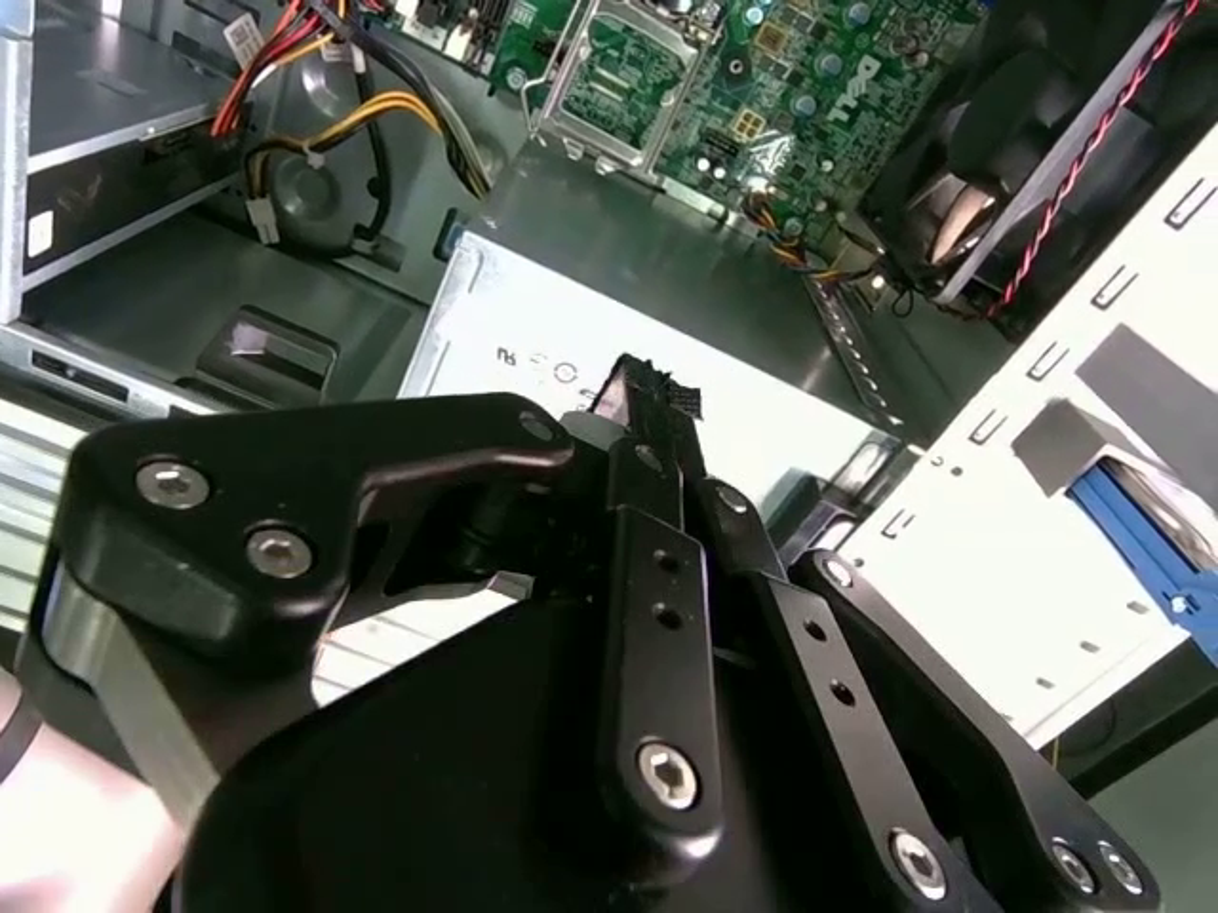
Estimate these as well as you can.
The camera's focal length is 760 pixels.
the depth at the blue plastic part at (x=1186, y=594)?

29.0 centimeters

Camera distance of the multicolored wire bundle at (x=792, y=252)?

29.3 centimeters

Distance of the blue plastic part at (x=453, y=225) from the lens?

34.2 centimeters

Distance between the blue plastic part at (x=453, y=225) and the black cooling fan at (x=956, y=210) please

21.3 centimeters

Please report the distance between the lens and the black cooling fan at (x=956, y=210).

22.2 centimeters

